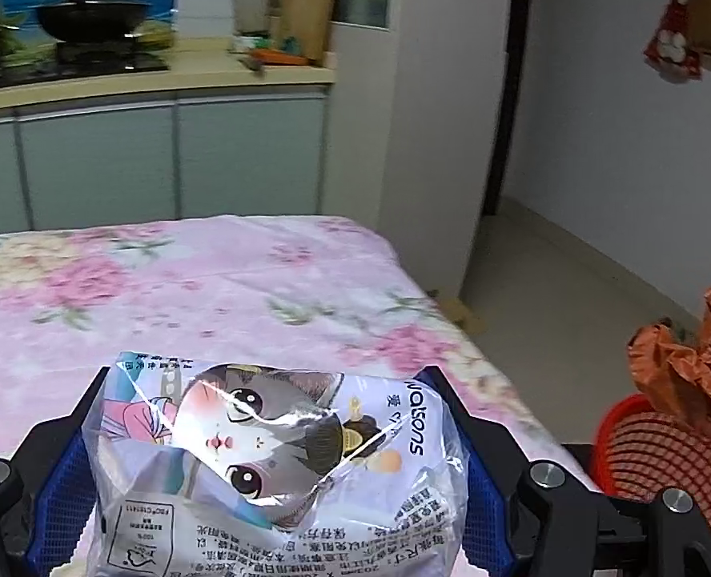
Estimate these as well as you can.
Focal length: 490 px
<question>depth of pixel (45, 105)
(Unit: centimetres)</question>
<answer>I'd say 83.2 cm.</answer>
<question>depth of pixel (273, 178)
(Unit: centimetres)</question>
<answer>Around 120.1 cm.</answer>
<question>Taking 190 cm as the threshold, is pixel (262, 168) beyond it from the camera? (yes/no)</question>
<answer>no</answer>
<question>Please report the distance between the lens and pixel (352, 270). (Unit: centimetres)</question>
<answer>Approximately 49.5 cm.</answer>
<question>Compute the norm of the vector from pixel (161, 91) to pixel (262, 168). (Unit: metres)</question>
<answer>0.317 m or so.</answer>
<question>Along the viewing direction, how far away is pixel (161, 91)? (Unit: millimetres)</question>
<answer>Roughly 953 mm from the viewpoint.</answer>
